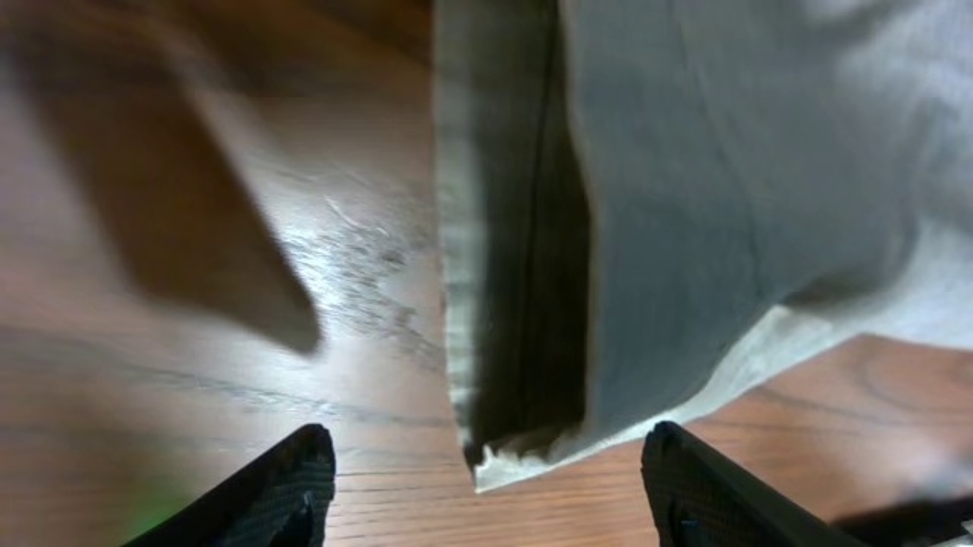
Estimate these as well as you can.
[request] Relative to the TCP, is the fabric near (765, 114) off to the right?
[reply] yep
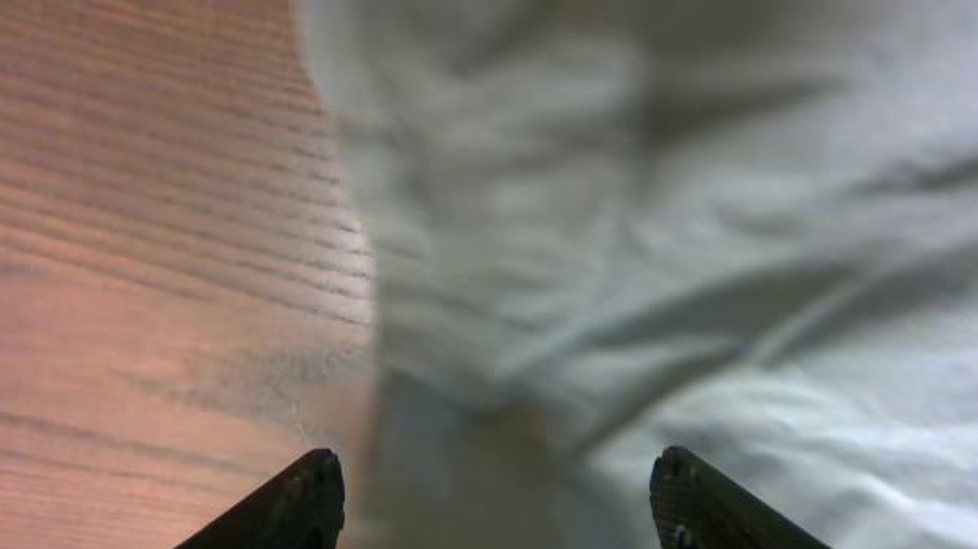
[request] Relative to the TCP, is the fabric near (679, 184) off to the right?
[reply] yep
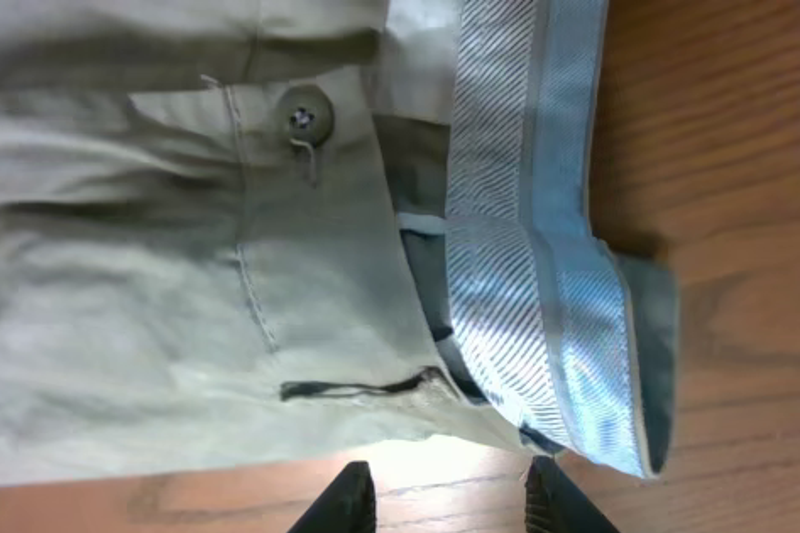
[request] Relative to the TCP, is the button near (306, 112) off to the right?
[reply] nope
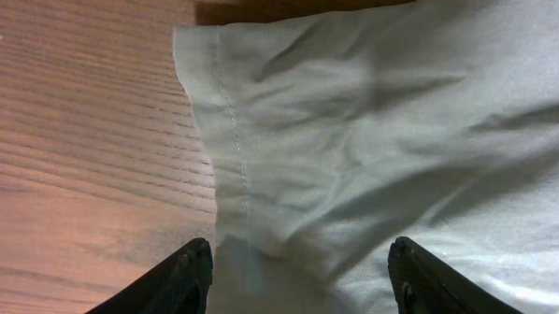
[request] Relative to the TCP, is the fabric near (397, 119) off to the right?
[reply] yep
